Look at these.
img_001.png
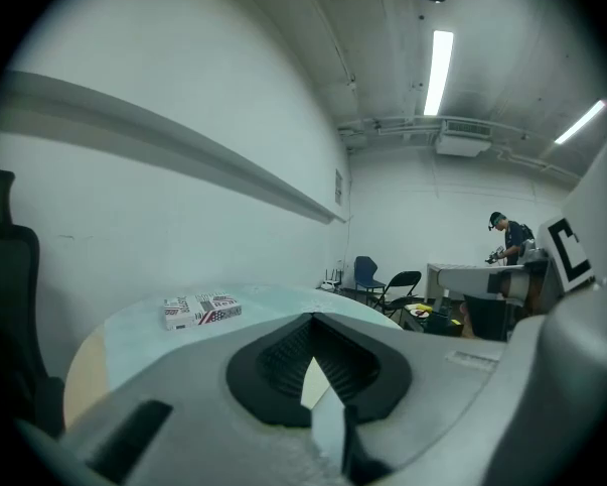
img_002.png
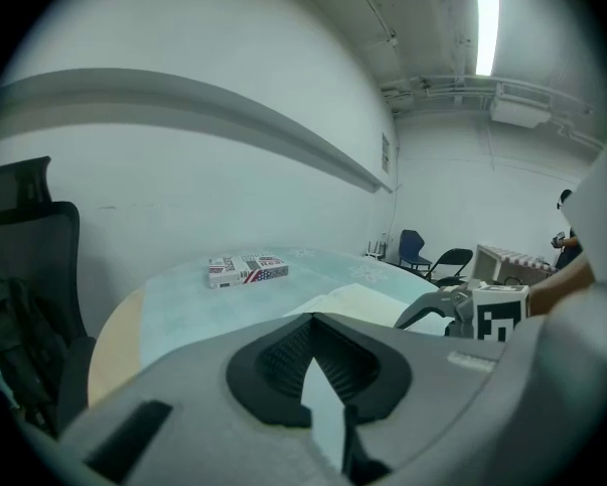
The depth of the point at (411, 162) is 2.1 metres.
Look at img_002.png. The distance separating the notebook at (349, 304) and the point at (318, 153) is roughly 1.2 metres.
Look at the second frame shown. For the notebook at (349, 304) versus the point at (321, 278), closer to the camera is the notebook at (349, 304).
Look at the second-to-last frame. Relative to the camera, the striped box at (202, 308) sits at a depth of 0.4 metres.
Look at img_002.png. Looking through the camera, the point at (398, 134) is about 2.2 metres away.
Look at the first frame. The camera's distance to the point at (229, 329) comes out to 0.4 metres.
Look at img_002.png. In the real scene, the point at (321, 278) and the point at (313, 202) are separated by 0.8 metres, point to point.
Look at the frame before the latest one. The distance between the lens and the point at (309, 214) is 1.9 metres.
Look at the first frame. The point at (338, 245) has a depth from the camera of 2.8 metres.
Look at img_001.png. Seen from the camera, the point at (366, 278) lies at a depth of 2.3 metres.
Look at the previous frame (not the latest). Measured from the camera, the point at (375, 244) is 2.7 metres away.
